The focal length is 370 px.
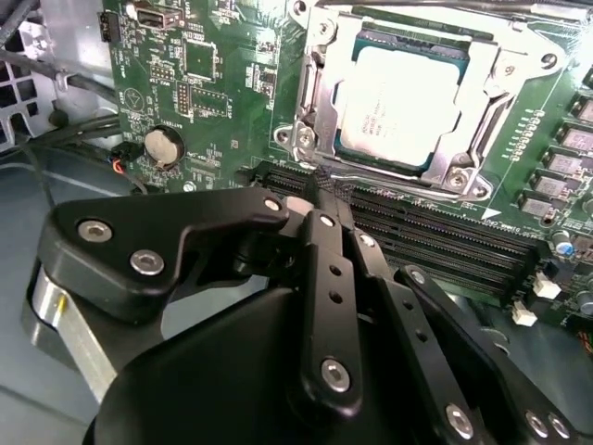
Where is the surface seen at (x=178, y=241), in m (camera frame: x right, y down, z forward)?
(-0.025, 0.005, 0.080)

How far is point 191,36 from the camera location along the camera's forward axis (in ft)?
0.54

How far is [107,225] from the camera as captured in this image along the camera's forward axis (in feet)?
0.25

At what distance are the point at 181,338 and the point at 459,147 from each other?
132 mm

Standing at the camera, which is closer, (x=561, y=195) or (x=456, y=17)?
(x=456, y=17)

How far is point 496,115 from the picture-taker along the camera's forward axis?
14.1 centimetres

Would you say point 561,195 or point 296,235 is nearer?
point 296,235

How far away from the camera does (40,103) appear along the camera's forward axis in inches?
8.80

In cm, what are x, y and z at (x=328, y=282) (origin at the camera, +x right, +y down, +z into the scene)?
(0.8, 1.4, 8.6)

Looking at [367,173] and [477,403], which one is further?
[367,173]

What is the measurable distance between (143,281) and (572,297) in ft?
0.65

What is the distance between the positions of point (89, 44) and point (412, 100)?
0.18m

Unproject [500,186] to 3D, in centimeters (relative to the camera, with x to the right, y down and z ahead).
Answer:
(9.0, -1.5, 16.0)

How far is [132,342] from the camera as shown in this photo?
0.220ft

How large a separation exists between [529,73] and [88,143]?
25.1 centimetres

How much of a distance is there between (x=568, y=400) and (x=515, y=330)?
0.118ft

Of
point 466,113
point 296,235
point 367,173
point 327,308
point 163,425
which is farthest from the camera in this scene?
point 367,173

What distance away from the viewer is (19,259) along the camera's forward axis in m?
0.18

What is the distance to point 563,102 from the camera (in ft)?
0.44

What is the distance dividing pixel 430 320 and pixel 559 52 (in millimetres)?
105

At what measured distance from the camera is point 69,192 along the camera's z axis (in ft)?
0.74

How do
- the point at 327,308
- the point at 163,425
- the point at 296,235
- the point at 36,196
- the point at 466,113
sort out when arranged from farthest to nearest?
the point at 36,196, the point at 466,113, the point at 296,235, the point at 327,308, the point at 163,425

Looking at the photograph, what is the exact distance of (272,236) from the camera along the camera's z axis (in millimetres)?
109
